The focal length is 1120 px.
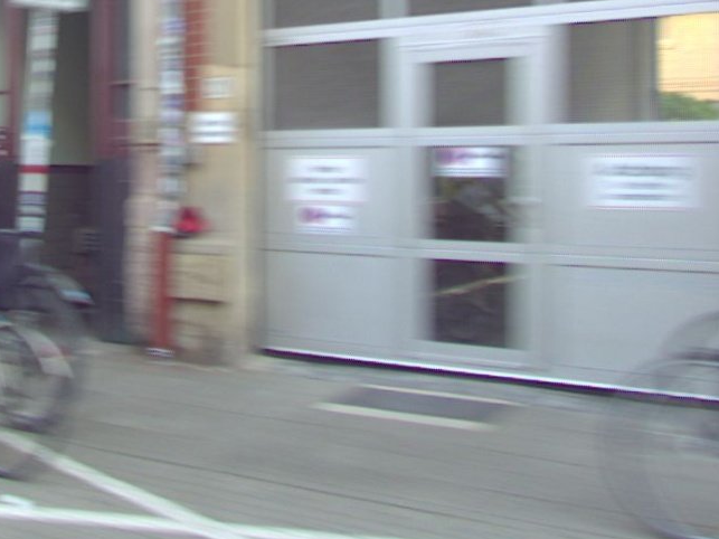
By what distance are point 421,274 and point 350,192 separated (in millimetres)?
682

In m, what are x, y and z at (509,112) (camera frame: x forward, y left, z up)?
(7.01, -0.85, 0.91)

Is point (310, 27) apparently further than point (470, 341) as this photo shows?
No

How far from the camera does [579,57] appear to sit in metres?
6.88

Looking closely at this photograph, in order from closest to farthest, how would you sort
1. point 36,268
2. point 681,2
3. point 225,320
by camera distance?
point 36,268, point 681,2, point 225,320

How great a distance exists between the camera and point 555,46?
22.6 ft

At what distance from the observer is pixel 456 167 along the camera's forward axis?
23.6 feet

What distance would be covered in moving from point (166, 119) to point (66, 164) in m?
2.64

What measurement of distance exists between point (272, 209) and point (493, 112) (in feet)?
5.29

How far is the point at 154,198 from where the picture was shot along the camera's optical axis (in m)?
7.77

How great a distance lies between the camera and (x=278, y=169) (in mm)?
7700

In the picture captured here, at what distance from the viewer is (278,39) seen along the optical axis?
7595mm

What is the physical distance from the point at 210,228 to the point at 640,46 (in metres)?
2.83

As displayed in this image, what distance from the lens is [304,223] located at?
24.9ft

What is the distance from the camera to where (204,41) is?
753 centimetres

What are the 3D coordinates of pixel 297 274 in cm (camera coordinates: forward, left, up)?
(766, 42, -4)

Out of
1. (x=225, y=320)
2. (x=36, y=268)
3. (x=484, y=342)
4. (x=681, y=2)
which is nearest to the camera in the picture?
(x=36, y=268)

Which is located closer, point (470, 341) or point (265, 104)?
point (265, 104)

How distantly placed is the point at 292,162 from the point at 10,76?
2.54m

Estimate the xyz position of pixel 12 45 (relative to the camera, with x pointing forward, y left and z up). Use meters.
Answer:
(9.11, 2.91, 1.84)

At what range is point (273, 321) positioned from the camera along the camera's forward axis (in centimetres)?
777

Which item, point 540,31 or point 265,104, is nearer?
point 540,31

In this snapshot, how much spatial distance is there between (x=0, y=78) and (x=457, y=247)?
425cm
